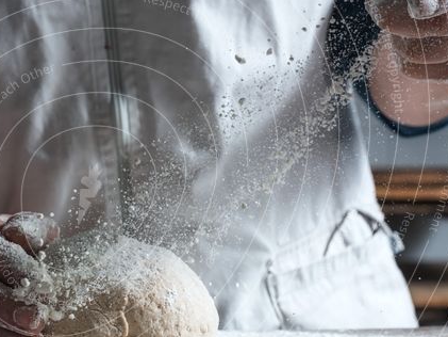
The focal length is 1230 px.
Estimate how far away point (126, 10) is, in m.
1.285
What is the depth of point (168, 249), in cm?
115.7
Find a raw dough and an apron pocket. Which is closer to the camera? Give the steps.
Raw dough: at (128, 309), depth ≈ 111.4 cm
Apron pocket: at (346, 288), depth ≈ 132.1 cm
Depths: 111.4 < 132.1
Closer to the camera: raw dough
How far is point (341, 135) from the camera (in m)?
1.217
